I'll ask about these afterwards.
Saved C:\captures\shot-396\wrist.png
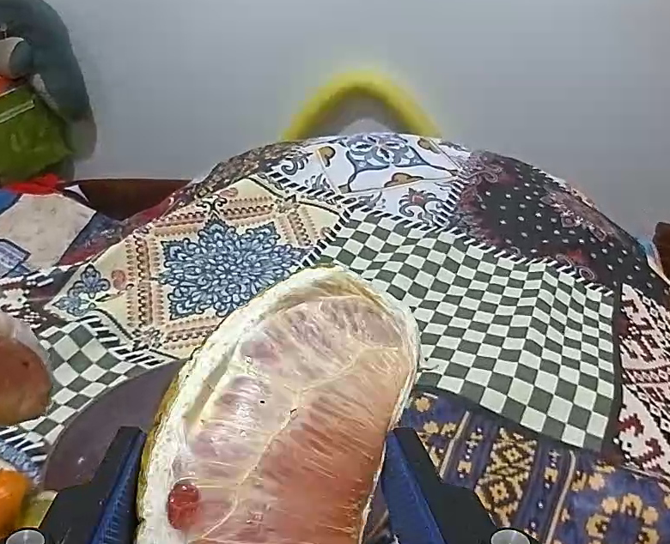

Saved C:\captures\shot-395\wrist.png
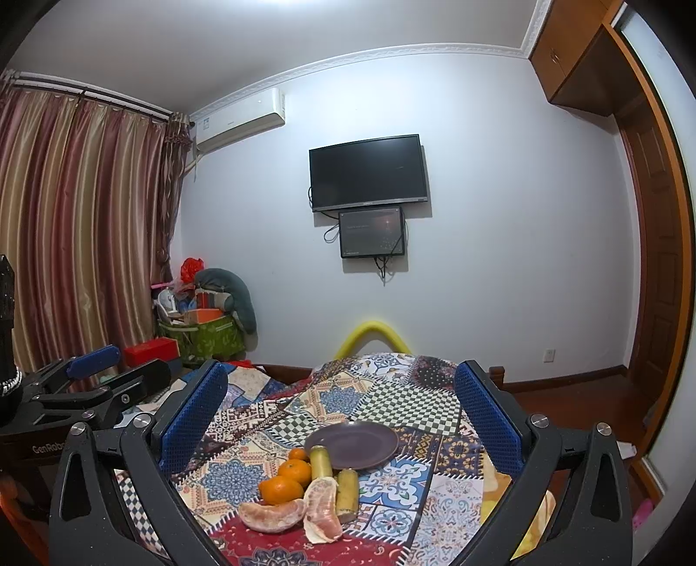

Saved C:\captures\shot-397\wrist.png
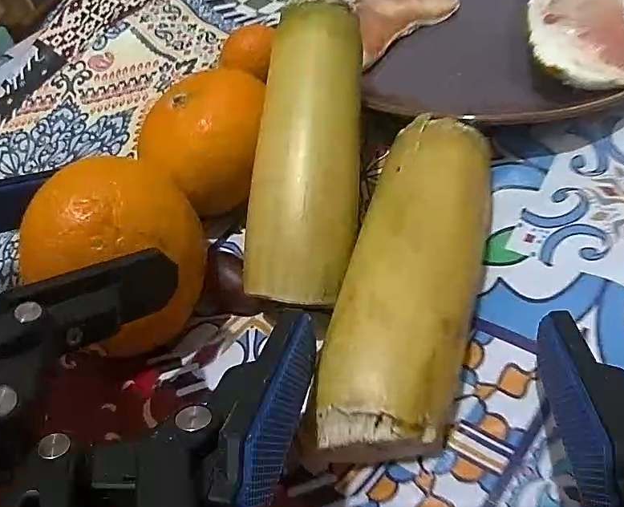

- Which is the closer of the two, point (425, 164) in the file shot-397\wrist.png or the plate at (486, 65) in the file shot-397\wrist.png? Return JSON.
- {"value": "point (425, 164) in the file shot-397\\wrist.png"}
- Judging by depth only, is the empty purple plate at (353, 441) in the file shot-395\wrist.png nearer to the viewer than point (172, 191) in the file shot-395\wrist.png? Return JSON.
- {"value": true}
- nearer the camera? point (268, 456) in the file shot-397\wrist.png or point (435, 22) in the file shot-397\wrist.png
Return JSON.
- {"value": "point (268, 456) in the file shot-397\\wrist.png"}
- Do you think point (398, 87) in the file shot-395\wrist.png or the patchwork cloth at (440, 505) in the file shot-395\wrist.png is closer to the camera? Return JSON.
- {"value": "patchwork cloth at (440, 505) in the file shot-395\\wrist.png"}
